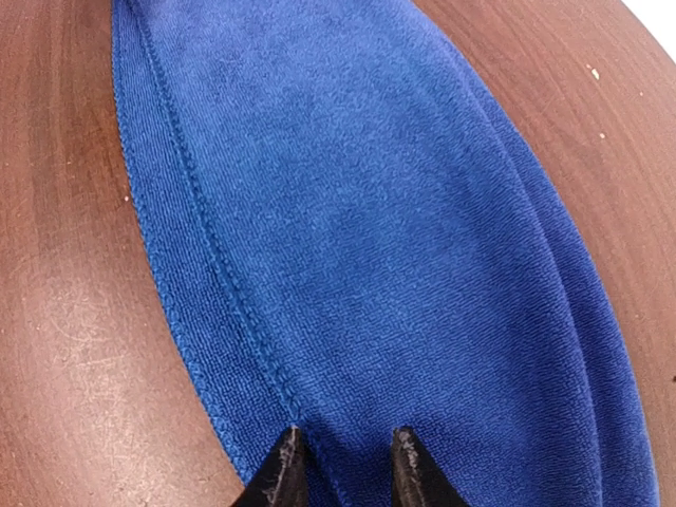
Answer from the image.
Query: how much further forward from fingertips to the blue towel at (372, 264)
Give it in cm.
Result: 3.6 cm
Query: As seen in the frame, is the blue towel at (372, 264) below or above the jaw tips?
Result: above
